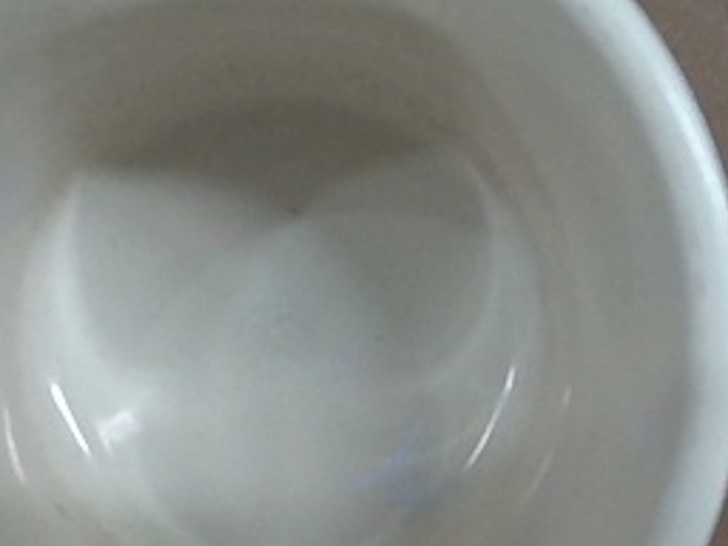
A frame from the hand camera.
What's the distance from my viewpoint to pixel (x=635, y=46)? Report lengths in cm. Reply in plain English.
Approximately 9.2 cm.
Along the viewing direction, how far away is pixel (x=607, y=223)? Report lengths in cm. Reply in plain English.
The camera is 11.5 cm from pixel (x=607, y=223).
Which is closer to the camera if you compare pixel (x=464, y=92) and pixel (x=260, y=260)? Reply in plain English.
That would be pixel (x=464, y=92).
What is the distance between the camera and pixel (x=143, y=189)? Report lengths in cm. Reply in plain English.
That's 17.9 cm.
